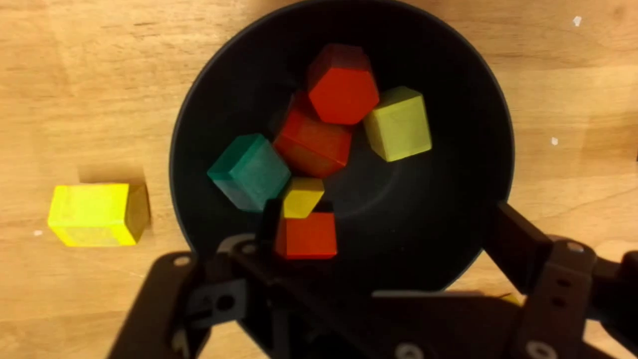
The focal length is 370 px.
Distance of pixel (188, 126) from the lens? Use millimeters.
165 mm.
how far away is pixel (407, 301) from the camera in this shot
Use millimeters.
94 mm.
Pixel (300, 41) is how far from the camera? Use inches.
7.2 in.
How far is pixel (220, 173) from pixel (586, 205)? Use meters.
0.264 m.
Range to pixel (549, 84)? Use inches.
9.5 in.
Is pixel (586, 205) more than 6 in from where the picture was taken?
Yes.
